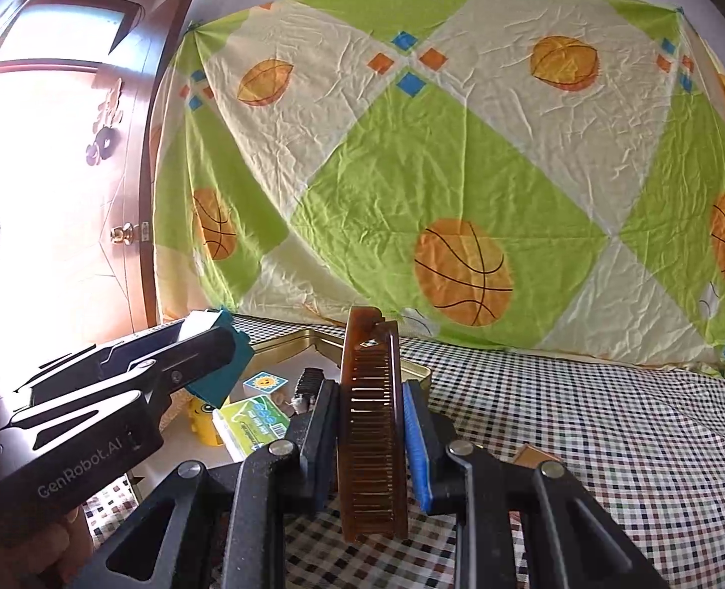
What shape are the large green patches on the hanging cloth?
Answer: The large green patches are diamond-shaped.
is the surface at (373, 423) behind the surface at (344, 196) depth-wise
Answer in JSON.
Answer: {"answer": false}
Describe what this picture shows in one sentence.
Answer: A black gripper holds a brown comb upright above a checkered cloth, with an open gold-rimmed container of small items behind it and a green and white patterned sheet hanging in the background.
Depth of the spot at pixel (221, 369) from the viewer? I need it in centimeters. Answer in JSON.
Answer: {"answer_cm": 13.4}
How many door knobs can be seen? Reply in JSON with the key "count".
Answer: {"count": 1}
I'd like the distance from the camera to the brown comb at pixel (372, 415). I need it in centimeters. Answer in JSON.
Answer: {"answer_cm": 10.5}
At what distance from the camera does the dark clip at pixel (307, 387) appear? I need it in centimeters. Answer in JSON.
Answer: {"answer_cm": 26.3}
